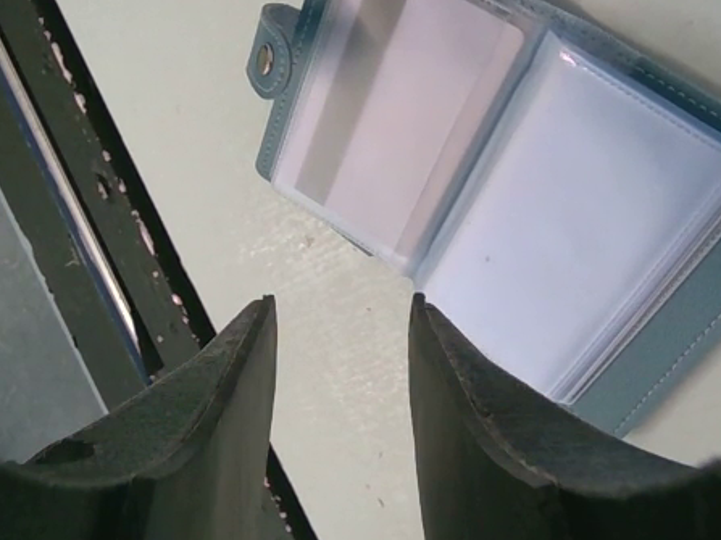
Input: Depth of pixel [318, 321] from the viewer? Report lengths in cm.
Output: 29.2 cm from the camera.
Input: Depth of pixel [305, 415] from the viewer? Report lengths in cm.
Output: 32.0 cm from the camera.
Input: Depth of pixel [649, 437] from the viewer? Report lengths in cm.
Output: 21.7 cm from the camera.
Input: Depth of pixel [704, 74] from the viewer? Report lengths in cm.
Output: 17.3 cm from the camera.
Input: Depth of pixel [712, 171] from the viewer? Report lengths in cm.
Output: 16.8 cm from the camera.
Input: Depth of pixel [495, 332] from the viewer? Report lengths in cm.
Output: 22.2 cm from the camera.
